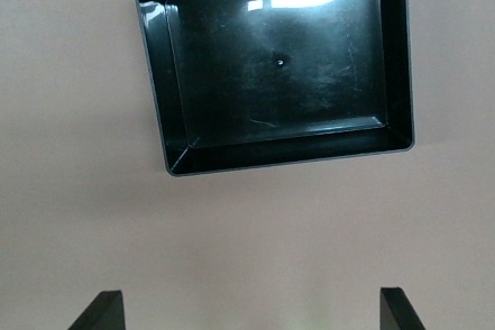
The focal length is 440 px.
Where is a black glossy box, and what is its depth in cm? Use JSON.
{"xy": [280, 65], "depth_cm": 62.4}
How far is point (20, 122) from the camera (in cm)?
63.9
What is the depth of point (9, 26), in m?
0.606
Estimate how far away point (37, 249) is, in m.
0.689
